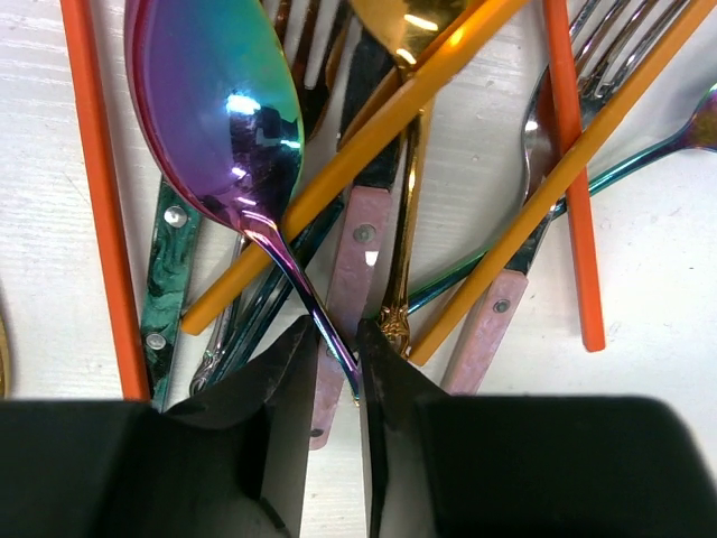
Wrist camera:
sideways offset the iridescent spoon at x=210, y=77 vs gripper
Use m.

left 0.027 metres

distance gripper fingertips→the utensil at x=85, y=36 in m?

~0.105 metres

How far ahead, along the approach direction, is the iridescent spoon at x=210, y=77 from the gripper fingers in m?

~0.013 metres

